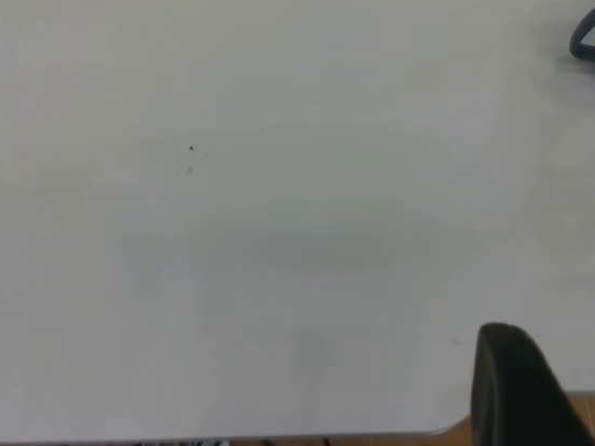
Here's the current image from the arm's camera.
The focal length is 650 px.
* **closer to camera (the spot at pixel [340, 21] vs the spot at pixel [178, 414]):** spot at pixel [178, 414]
